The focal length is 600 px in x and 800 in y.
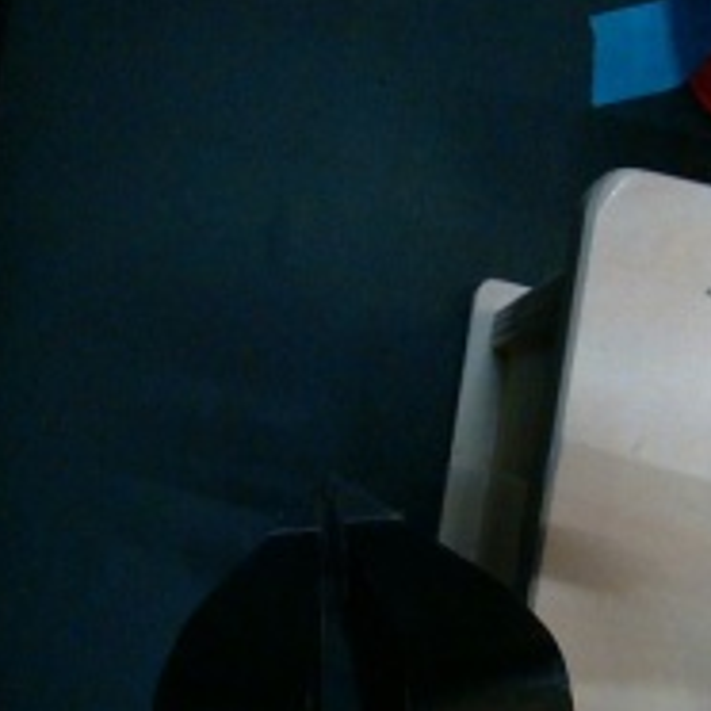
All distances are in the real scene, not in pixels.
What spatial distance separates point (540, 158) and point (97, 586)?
0.624ft

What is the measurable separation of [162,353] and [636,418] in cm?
15.1

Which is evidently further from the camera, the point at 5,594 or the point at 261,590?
the point at 5,594

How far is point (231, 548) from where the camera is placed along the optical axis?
203mm

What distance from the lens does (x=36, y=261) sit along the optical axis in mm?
205

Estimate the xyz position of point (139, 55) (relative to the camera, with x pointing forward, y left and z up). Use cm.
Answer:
(20.8, 7.6, 7.8)

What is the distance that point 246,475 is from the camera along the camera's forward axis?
20.4cm

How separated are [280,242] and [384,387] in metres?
0.05

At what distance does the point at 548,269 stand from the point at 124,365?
0.487 ft

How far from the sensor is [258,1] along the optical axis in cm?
21.0

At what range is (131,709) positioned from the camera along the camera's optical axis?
20.0 cm

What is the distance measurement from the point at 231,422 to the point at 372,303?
0.06 metres

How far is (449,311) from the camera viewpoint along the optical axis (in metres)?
0.21

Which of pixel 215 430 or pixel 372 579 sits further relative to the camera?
pixel 215 430

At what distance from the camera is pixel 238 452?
0.20m

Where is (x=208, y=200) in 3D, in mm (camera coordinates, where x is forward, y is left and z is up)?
(207, 51, 40)

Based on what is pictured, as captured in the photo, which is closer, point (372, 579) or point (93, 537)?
point (372, 579)

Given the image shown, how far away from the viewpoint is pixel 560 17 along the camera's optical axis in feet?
0.70

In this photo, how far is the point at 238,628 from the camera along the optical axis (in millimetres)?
80

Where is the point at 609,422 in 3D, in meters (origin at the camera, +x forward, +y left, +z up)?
(0.110, -0.046, -0.009)

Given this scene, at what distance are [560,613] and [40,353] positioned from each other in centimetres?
18.0
